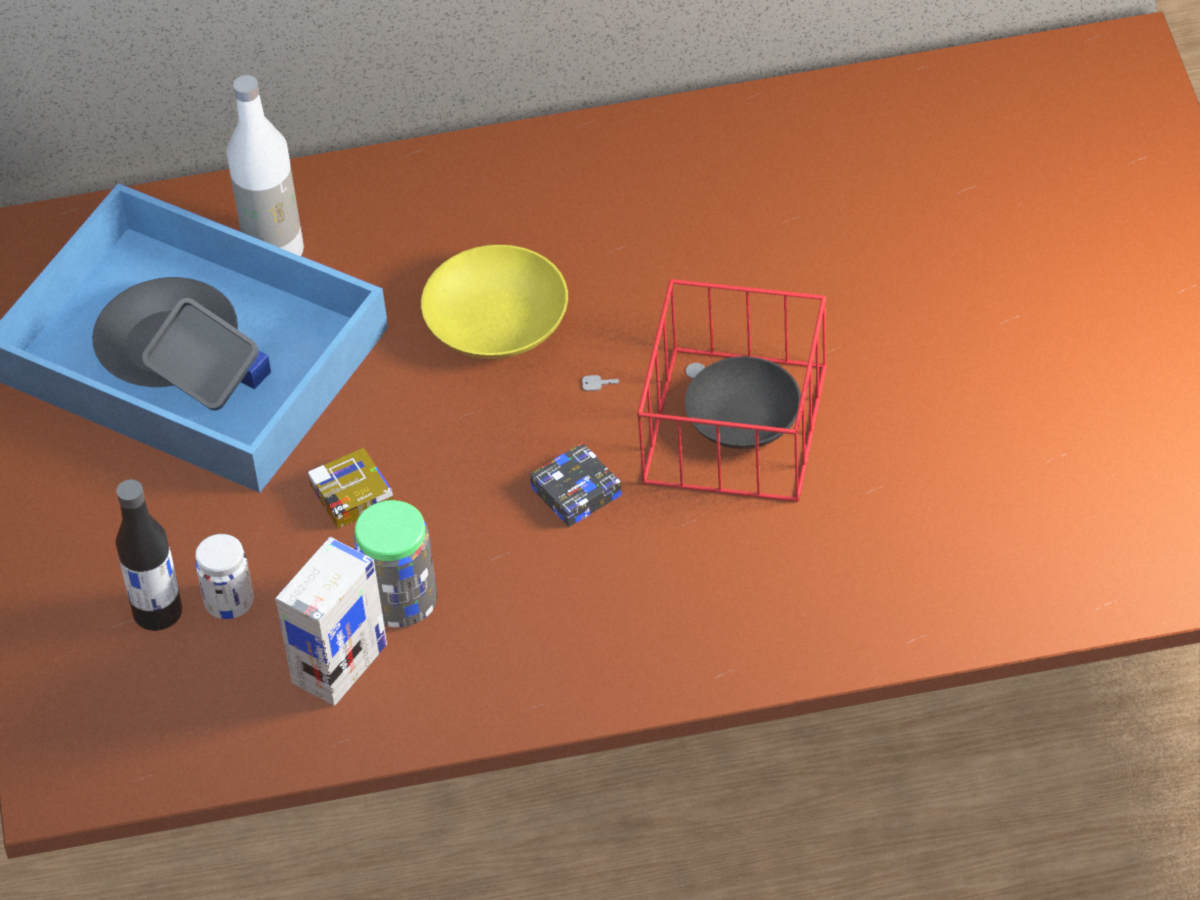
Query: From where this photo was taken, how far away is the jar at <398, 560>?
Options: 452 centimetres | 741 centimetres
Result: 452 centimetres
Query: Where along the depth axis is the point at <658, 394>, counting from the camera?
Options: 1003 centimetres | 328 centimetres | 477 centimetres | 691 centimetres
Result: 477 centimetres
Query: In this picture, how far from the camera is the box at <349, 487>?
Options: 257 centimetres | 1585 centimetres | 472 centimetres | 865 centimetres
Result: 472 centimetres
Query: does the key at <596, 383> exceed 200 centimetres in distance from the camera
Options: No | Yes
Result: Yes
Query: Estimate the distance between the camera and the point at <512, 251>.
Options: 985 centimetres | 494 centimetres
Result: 494 centimetres
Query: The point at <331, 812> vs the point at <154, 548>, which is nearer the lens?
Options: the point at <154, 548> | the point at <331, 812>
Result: the point at <154, 548>
